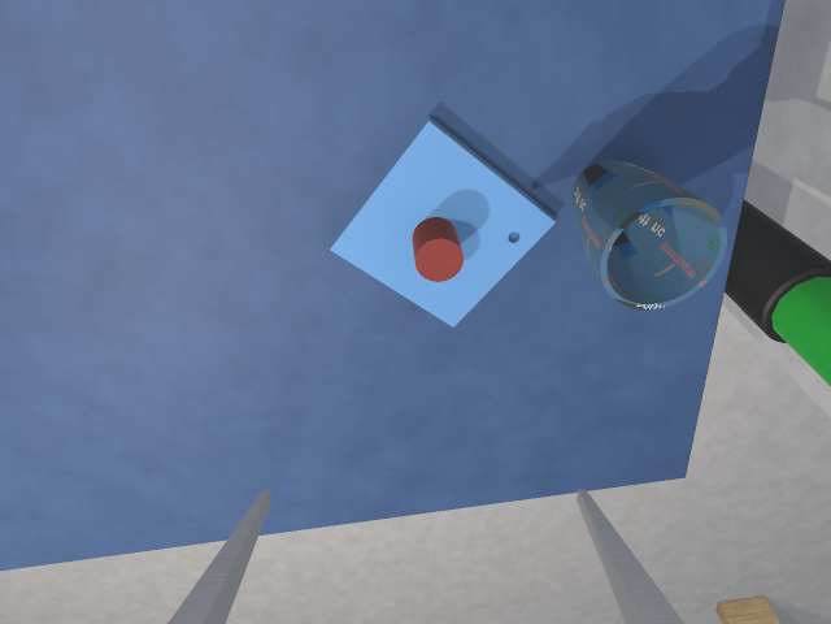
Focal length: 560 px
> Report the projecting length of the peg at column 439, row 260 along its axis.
Approx. 4.1 centimetres
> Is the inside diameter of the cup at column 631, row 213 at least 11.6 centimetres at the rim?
No
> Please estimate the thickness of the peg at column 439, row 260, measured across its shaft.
Approx. 4.0 centimetres
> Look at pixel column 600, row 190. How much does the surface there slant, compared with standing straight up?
Approx. 7°
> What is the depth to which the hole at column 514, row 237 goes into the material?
Approx. 0.9 centimetres
